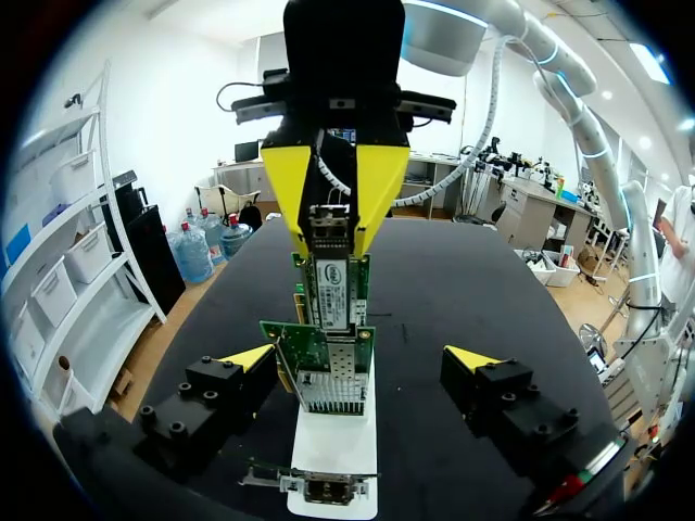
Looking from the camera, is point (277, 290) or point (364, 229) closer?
point (364, 229)

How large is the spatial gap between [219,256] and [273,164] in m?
1.930

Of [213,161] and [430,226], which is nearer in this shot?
[430,226]

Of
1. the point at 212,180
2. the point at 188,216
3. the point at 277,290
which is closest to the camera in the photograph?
the point at 277,290

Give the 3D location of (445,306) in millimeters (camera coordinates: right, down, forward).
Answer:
(140, 66, 344)

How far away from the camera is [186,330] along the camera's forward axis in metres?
0.275

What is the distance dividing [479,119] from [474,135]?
0.239 m

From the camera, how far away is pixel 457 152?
2499 millimetres

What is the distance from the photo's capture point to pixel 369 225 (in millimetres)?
108

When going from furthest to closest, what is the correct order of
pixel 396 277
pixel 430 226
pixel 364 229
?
pixel 430 226, pixel 396 277, pixel 364 229

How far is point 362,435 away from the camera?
0.581 ft

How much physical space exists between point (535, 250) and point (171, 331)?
2.983m

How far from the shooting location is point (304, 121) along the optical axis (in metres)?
0.124

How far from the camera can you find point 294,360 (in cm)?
13.4

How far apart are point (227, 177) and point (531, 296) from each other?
10.442 ft

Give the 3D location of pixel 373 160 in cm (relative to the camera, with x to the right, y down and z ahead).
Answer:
(0.8, -5.8, 11.6)

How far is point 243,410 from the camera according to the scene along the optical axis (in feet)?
0.221

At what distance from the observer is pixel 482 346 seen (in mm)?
274

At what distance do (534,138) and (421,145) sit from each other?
1704 mm

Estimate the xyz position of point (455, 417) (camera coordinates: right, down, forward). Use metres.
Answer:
(0.107, 0.167, 0.194)

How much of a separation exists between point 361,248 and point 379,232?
458 millimetres

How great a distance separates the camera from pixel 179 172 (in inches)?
63.03

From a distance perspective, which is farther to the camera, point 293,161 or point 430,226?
point 430,226
